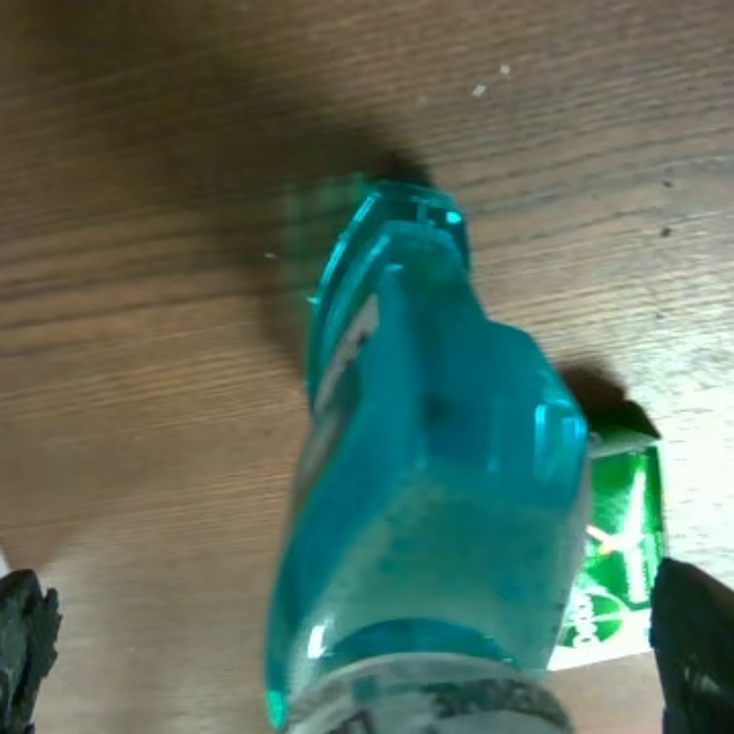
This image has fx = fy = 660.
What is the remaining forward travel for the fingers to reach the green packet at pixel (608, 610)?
9.1 centimetres
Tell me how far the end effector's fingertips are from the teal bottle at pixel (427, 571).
2.9 centimetres
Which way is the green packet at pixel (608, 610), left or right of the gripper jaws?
right
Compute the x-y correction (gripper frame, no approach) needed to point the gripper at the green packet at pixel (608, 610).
9.2 centimetres right, 9.0 centimetres down
